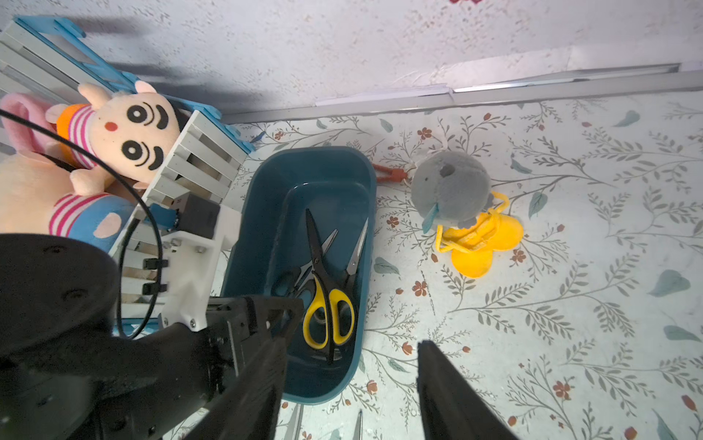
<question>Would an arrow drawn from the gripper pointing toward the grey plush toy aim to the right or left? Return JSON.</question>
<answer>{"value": "right"}</answer>
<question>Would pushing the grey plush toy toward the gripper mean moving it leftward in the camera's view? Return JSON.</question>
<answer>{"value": "yes"}</answer>
